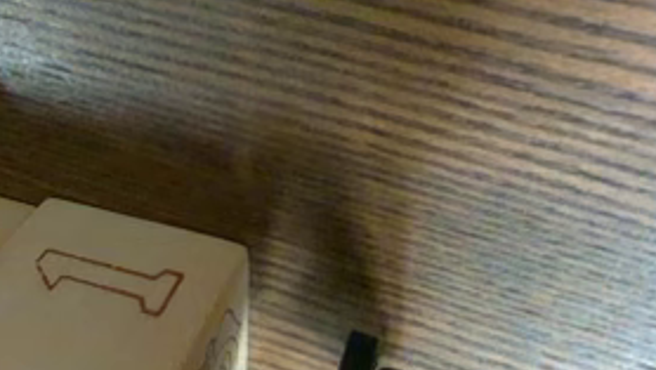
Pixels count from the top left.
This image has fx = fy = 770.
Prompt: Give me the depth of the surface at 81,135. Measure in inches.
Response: Approximately 3.8 in.

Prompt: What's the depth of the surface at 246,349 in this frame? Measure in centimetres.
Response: The surface at 246,349 sits about 10.7 cm away.

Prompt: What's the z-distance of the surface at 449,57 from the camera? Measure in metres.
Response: Estimated at 0.078 m.

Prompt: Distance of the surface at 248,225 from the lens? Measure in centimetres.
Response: Estimated at 9.7 cm.

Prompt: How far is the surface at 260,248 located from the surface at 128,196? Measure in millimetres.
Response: 19 mm

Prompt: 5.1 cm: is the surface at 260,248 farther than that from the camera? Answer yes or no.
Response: Yes

